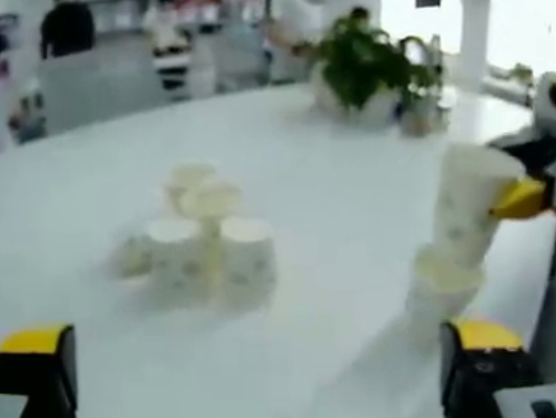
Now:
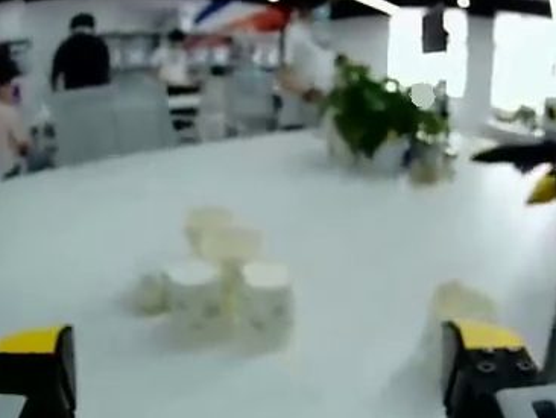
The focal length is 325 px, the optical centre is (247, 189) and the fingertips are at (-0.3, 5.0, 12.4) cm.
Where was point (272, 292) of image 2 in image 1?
[252, 247]
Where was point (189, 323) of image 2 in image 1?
[171, 282]
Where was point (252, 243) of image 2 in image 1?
[233, 199]
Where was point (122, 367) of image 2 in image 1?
[110, 333]
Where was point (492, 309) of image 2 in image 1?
[480, 269]
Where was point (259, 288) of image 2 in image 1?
[238, 243]
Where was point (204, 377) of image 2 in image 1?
[187, 338]
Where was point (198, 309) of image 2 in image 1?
[178, 267]
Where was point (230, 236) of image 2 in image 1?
[211, 193]
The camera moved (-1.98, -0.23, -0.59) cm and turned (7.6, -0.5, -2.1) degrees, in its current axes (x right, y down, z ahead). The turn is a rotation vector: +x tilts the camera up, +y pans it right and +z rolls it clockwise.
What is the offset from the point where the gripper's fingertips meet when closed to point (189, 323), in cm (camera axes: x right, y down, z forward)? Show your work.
Match in image 1: (171, 282)
Lens distortion: small
Without the rotation = (171, 282) rotated by (-7.6, 0.5, 2.1) degrees = (166, 328)
Disparity in x = 166 - 189 = -23 px
Pixels from centre = 166 - 247 = -81 px
Depth = (focal length * move right - pixels from centre * move ahead) / disparity = (325 * (-1.98) - (-81) * (-0.59)) / (-23) = (-643.5 - 47.79) / (-23) = -691.29 / (-23) = 30.1 cm
Right of the camera ~ -5.8 cm
Down from the camera ~ 13.3 cm
Offset = (right, down, depth) - fingertips = (-5.8, 13.3, 30.1) - (-0.3, 5.0, 12.4) = (-5.5, 8.3, 17.7) cm
Between the fingers? no
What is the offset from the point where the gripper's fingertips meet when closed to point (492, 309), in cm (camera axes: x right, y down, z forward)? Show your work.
Match in image 1: (480, 269)
Lens distortion: too large to triangulate
Estimated depth ~ 22.6 cm
Right of the camera ~ 23.3 cm
Down from the camera ~ 11.3 cm
Offset = (right, down, depth) - fingertips = (23.3, 11.3, 22.6) - (-0.3, 5.0, 12.4) = (23.6, 6.3, 10.2) cm
Between the fingers? no
